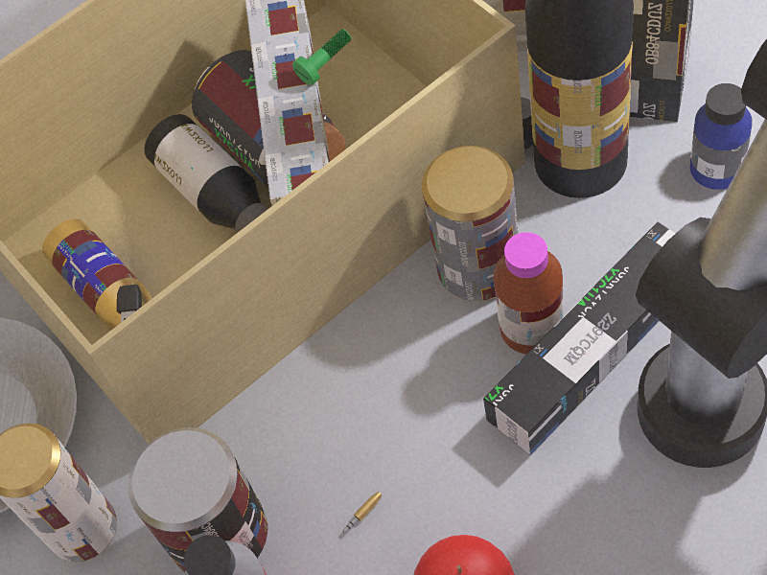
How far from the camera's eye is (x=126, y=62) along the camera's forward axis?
1115mm

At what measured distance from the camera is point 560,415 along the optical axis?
99.1 cm

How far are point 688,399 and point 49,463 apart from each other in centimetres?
42.9

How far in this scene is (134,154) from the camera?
3.875 ft

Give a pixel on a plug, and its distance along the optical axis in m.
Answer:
(363, 510), 0.983 m

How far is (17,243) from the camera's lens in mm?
1149

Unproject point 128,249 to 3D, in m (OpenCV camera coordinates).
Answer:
(-0.211, -0.031, 1.131)

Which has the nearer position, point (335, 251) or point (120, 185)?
point (335, 251)

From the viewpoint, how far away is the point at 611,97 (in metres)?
1.000

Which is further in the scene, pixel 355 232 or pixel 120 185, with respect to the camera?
pixel 120 185

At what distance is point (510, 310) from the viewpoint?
3.236ft

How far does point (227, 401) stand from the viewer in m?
1.047

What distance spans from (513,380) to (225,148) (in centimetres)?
35.0

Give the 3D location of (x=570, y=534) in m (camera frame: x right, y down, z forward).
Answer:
(0.132, 0.174, 0.961)

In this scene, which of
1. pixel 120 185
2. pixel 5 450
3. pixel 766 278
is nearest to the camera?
pixel 766 278

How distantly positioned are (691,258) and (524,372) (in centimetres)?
19.5

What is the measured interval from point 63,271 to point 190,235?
0.354ft

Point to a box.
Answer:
(286, 95)

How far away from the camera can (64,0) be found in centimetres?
129.0
